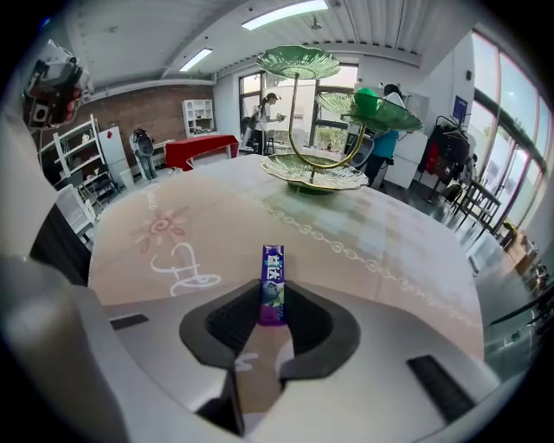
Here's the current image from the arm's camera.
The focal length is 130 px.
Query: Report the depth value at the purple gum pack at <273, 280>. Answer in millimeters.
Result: 106
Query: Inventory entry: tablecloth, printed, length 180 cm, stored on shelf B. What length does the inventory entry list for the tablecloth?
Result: 180 cm
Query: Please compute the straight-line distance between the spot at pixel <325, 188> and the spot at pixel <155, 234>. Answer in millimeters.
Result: 285
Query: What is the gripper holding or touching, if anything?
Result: The gripper has a small purple packet between its black fingertips.
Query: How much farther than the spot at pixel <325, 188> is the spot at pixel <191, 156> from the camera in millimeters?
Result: 873
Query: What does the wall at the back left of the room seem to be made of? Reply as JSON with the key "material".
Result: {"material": "brick"}
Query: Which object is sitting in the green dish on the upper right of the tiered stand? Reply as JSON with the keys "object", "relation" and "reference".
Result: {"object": "green bowl", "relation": "in", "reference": "upper right dish of the tiered stand"}
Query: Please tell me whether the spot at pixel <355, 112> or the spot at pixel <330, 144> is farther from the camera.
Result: spot at pixel <330, 144>
